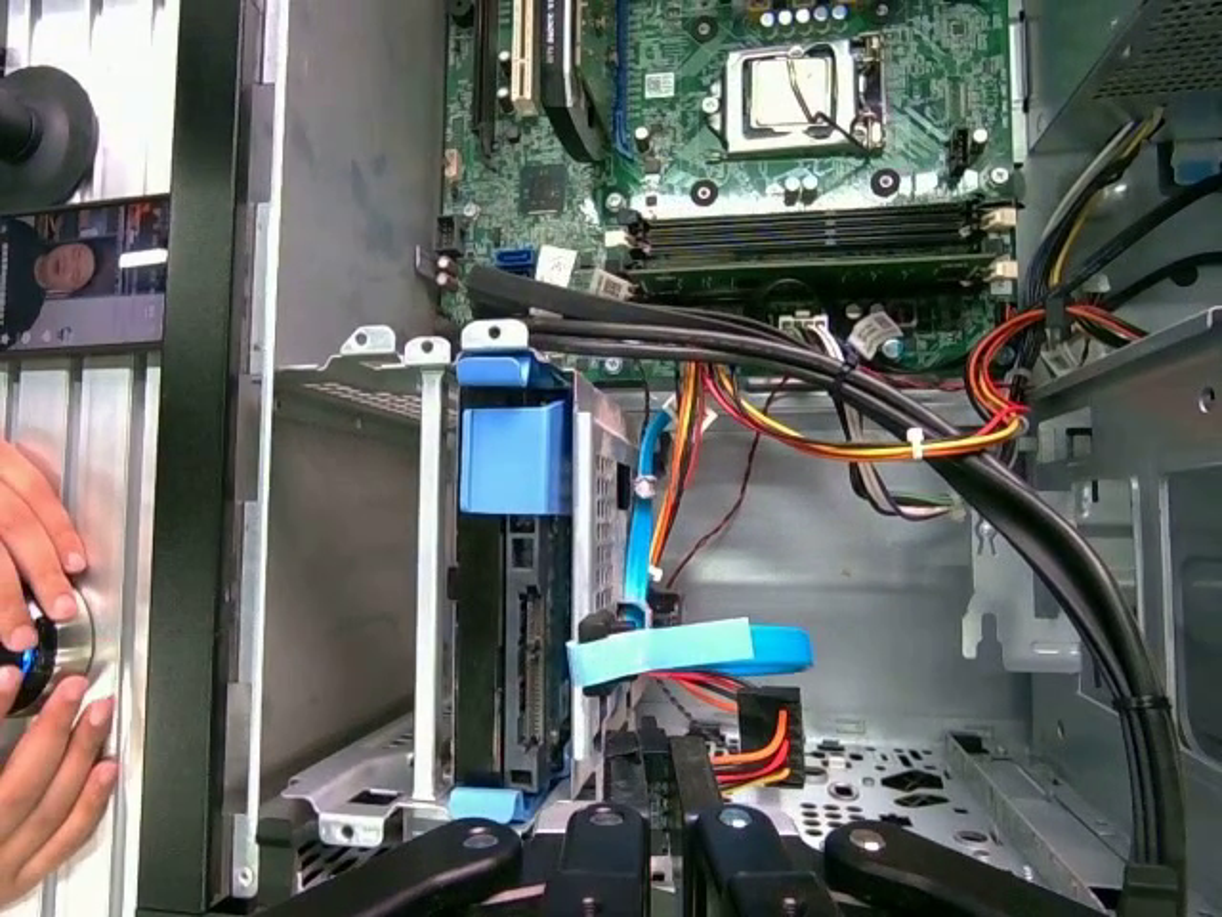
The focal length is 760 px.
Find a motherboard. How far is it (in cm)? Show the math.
Location: (774, 161)
Edges: (443, 186), (1014, 186)
Size in the image = 1014 − 443 = 571 px
Actual size ≈ 24.3 cm
Depth = focal length × actual size ÷ size in the image = 760 × 24.3 ÷ 571 = 32.3 cm
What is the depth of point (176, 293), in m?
0.187
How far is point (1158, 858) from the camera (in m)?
0.165
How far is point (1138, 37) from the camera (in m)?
0.235
